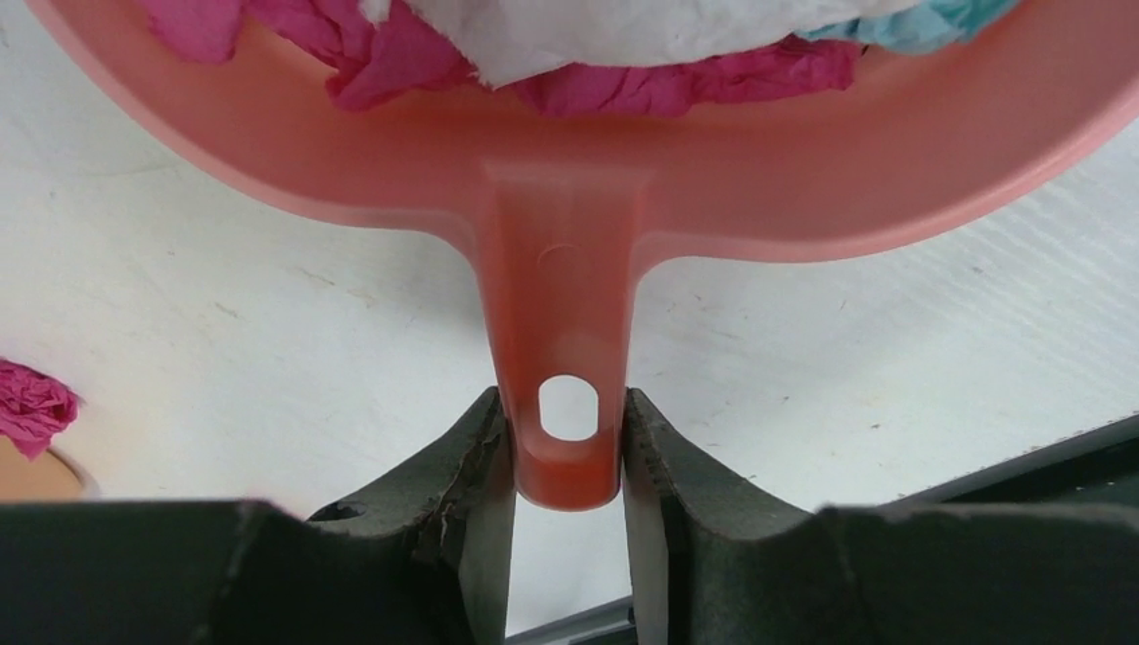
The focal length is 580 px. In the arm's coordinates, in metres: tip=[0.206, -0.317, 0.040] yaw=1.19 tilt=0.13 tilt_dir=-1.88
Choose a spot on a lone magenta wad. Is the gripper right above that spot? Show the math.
Lone magenta wad: pixel (30, 406)
Spot straight below the gripper: (573, 406)
Gap right in the picture ≈ -0.229 m
Gap up in the picture ≈ -0.076 m
Picture right, in the arm's axes = (cos(yaw), sin(yaw)) = (cos(1.19), sin(1.19)) = (0.372, 0.928)
Picture up, in the arm's axes = (-sin(yaw), cos(yaw)) = (-0.928, 0.372)
Move = gap right · picture right + gap up · picture up = -0.229 · (0.372, 0.928) + (-0.076) · (-0.928, 0.372) = (-0.015, -0.241) m
Target = tip + move = (0.206, -0.317) + (-0.015, -0.241) = (0.191, -0.558) m
Distance to move = √((-0.015)² + (-0.241)²) = 0.241 m
Lined up (within 0.02 m)? 0.241 ≥ 0.02, so no
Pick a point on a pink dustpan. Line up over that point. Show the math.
Pink dustpan: pixel (578, 188)
Spot straight below the gripper: (573, 406)
Gap right in the picture ≈ 0.001 m
Gap up in the picture ≈ 0.067 m
Picture right, in the arm's axes = (cos(yaw), sin(yaw)) = (cos(1.19), sin(1.19)) = (0.372, 0.928)
Picture up, in the arm's axes = (-sin(yaw), cos(yaw)) = (-0.928, 0.372)
Move = gap right · picture right + gap up · picture up = 0.001 · (0.372, 0.928) + 0.067 · (-0.928, 0.372) = (-0.062, 0.026) m
Target = tip + move = (0.206, -0.317) + (-0.062, 0.026) = (0.144, -0.291) m
Distance to move = √((-0.062)² + 0.026²) = 0.067 m
Lined up before the move (within 0.02 m)? 0.067 ≥ 0.02, so no
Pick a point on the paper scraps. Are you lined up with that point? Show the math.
Paper scraps: pixel (672, 88)
Spot straight below the gripper: (573, 406)
Gap right in the picture ≈ 0.015 m
Gap up in the picture ≈ 0.079 m
Picture right, in the arm's axes = (cos(yaw), sin(yaw)) = (cos(1.19), sin(1.19)) = (0.372, 0.928)
Picture up, in the arm's axes = (-sin(yaw), cos(yaw)) = (-0.928, 0.372)
Move = gap right · picture right + gap up · picture up = 0.015 · (0.372, 0.928) + 0.079 · (-0.928, 0.372) = (-0.068, 0.043) m
Target = tip + move = (0.206, -0.317) + (-0.068, 0.043) = (0.138, -0.274) m
Distance to move = √((-0.068)² + 0.043²) = 0.080 m
Lined up (within 0.02 m)? 0.080 ≥ 0.02, so no
